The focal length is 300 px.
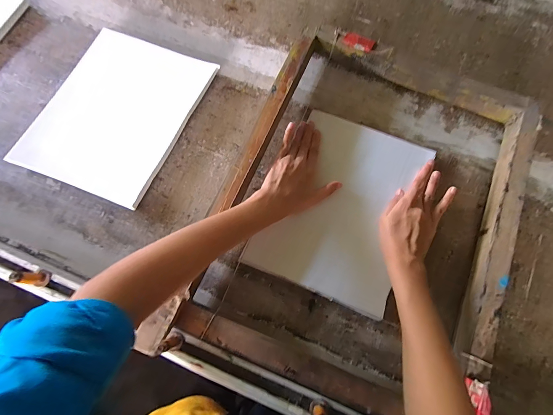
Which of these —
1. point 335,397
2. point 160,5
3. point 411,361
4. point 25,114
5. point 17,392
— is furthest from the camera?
point 160,5

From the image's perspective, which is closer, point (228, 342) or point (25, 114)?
point (228, 342)

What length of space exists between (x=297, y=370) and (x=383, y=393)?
104 millimetres

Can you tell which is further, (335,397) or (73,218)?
(73,218)

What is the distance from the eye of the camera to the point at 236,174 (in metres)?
0.421

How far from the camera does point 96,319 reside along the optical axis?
0.239 m

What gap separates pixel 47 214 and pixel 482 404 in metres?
0.626

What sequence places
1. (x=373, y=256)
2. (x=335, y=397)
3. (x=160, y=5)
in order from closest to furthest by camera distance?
(x=335, y=397)
(x=373, y=256)
(x=160, y=5)

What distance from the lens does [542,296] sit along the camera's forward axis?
1.337ft

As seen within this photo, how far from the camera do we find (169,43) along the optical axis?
0.543 meters

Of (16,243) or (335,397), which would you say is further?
(16,243)

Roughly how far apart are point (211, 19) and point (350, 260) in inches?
19.73

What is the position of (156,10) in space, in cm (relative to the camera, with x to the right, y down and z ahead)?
(-22.0, -36.6, 55.8)

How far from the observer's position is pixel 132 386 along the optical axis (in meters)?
1.230

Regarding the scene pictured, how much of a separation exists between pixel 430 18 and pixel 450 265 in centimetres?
46.9

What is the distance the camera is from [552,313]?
405 millimetres

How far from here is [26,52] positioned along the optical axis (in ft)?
1.775

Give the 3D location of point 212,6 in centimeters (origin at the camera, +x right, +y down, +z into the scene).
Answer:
(-11.9, -38.3, 56.4)

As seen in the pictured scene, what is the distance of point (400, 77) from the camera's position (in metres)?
0.480

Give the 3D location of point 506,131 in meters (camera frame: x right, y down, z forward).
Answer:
(0.377, -0.124, 0.461)

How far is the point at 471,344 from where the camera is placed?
35.8 centimetres

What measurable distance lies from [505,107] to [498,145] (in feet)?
0.197

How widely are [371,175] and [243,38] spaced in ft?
1.126
